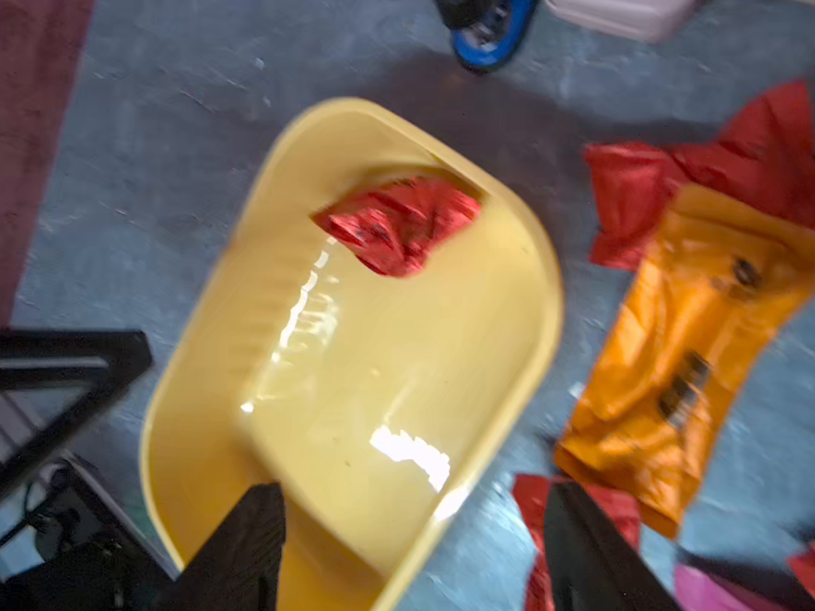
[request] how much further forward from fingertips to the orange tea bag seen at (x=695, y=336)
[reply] 9.2 centimeters.
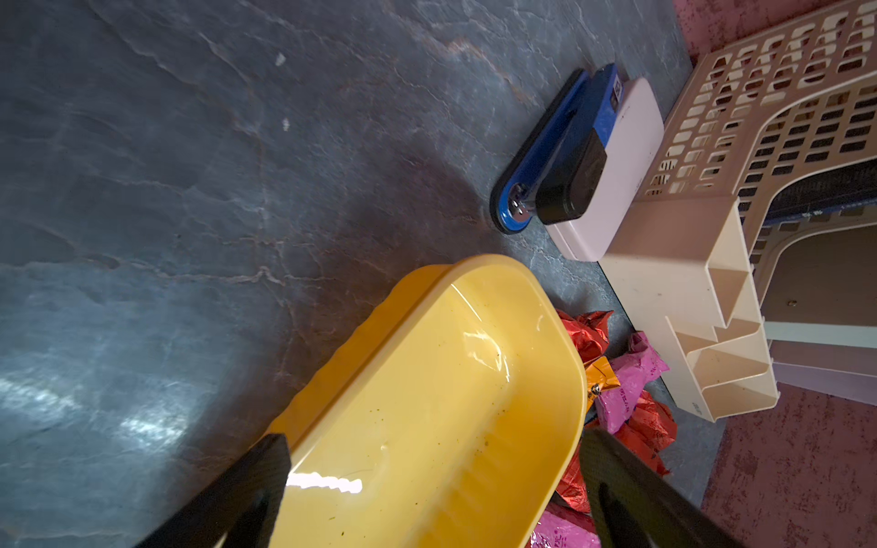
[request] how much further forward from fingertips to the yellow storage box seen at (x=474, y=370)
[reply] 11.8 centimeters.
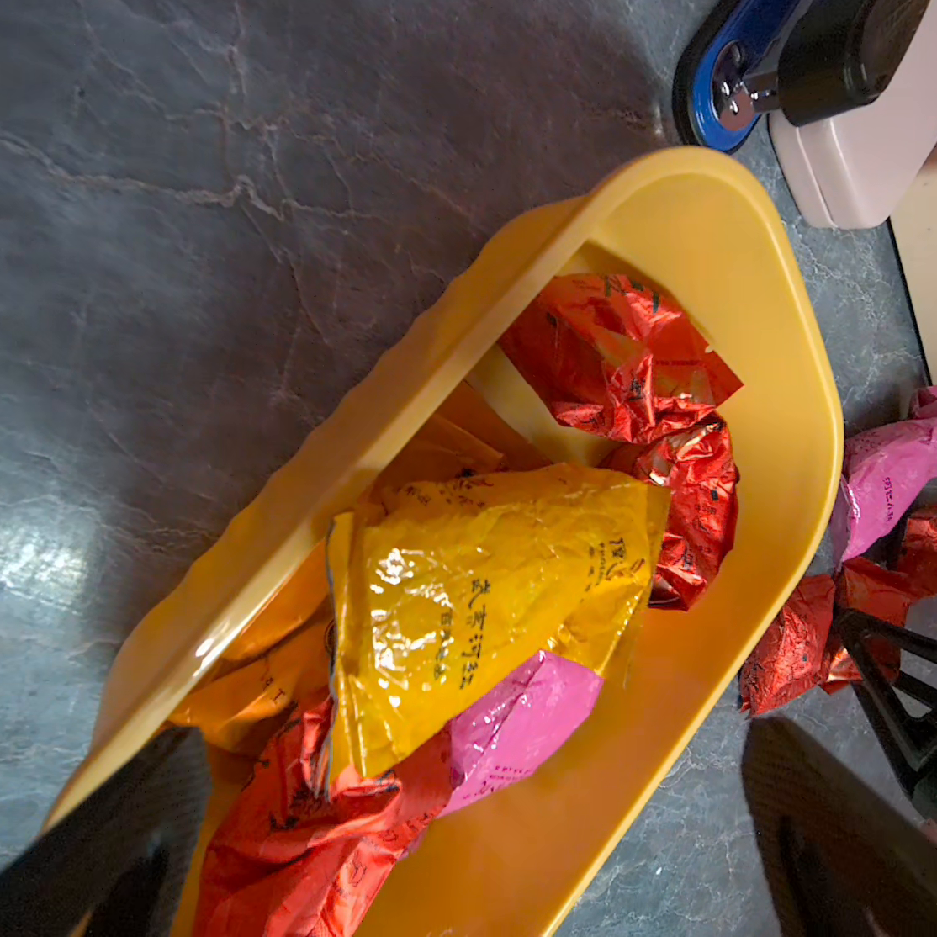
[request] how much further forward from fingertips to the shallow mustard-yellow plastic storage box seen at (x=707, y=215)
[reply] 10.8 centimeters.
